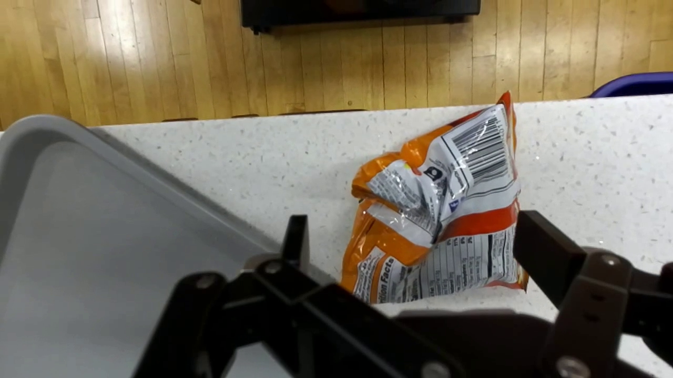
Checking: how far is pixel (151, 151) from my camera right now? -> Around 27.7 centimeters
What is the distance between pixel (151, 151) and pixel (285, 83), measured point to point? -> Around 89.0 centimeters
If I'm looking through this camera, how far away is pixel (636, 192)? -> Around 22.0 centimeters
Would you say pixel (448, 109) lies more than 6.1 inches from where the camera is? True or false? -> True
